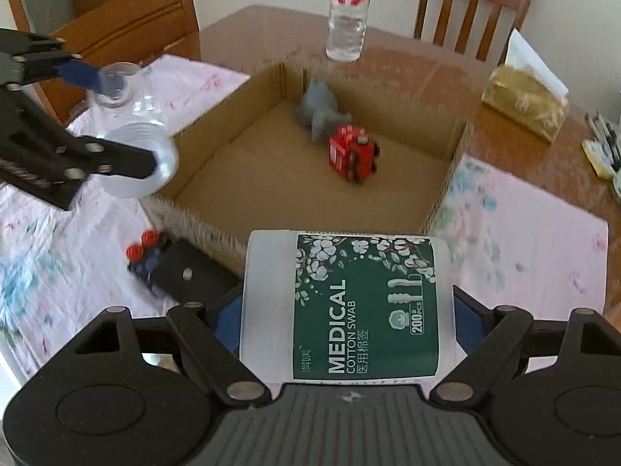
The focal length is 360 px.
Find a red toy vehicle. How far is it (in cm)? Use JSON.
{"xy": [353, 153], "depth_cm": 33.7}
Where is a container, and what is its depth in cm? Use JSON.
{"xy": [338, 308], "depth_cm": 11.5}
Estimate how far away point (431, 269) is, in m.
0.124
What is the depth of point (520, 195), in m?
0.396
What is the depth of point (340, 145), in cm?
35.1
